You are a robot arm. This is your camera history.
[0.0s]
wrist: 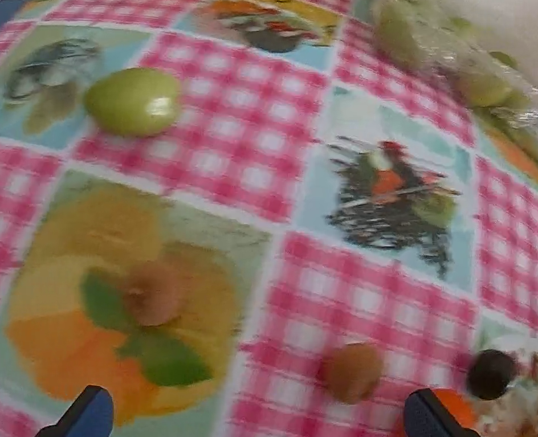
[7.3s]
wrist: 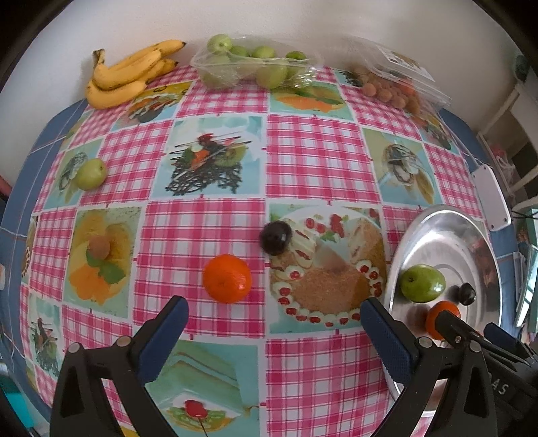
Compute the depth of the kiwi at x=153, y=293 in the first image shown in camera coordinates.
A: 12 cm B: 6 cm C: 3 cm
A
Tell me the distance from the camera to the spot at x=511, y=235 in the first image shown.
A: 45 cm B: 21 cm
B
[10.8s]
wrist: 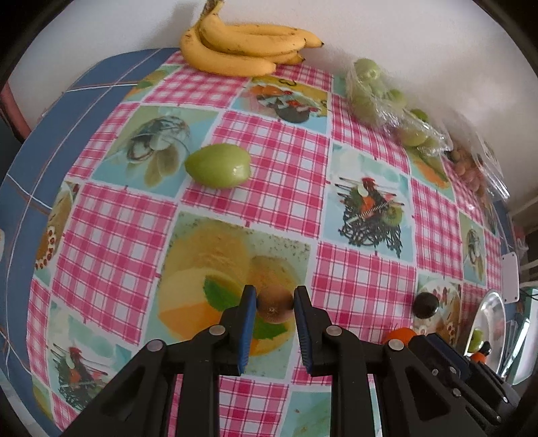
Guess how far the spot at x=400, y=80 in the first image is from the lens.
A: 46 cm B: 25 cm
B
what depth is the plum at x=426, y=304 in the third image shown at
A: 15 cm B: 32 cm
A
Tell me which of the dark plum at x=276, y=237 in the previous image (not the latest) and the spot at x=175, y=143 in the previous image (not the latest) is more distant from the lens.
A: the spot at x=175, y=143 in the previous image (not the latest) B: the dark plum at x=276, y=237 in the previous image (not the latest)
A
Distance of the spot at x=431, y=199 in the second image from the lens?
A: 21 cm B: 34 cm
A
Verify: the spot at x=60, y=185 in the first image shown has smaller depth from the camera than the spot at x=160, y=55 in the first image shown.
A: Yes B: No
A
